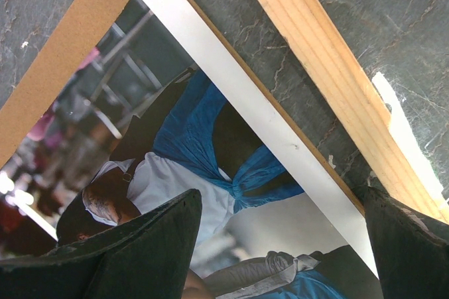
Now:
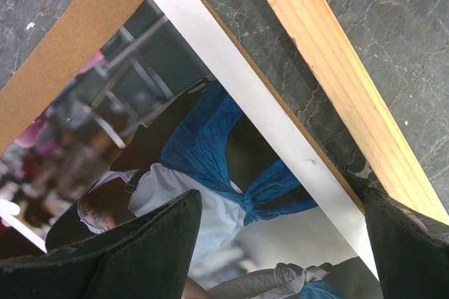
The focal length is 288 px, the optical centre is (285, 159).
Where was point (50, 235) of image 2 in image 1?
[59, 223]
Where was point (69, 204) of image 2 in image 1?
[75, 194]
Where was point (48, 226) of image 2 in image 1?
[58, 215]
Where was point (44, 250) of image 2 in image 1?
[55, 238]
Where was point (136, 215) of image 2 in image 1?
[135, 204]
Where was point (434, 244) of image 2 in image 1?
on the gripper
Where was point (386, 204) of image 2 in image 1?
on the gripper
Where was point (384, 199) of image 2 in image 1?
on the gripper
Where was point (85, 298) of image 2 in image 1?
on the gripper
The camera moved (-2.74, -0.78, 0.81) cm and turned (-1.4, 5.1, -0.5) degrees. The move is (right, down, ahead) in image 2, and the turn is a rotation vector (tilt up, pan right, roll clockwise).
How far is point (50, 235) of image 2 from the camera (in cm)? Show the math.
In image 1: (59, 223)
Lens distortion: small
Without the rotation = (59, 223) rotated by (1.4, -5.1, 0.5) degrees = (15, 218)
Shift in x = 15 − 50 = -35 px
Pixels from centre = 15 − 285 = -270 px
Depth = (focal length × move right − pixels from centre × move ahead) ÷ shift = (288 × (-2.74) − (-270) × 0.81) ÷ (-35) = (-789.12 − (-218.7)) ÷ (-35) = -570.42 ÷ (-35) = 16.3 cm
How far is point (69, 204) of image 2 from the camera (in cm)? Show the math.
In image 1: (75, 194)
Lens distortion: small
Without the rotation = (75, 194) rotated by (1.4, -5.1, 0.5) degrees = (33, 187)
Shift in x = 33 − 69 = -36 px
Pixels from centre = 33 − 285 = -252 px
Depth = (focal length × move right − pixels from centre × move ahead) ÷ shift = (288 × (-2.74) − (-252) × 0.81) ÷ (-36) = (-789.12 − (-204.12)) ÷ (-36) = -585 ÷ (-36) = 16.2 cm
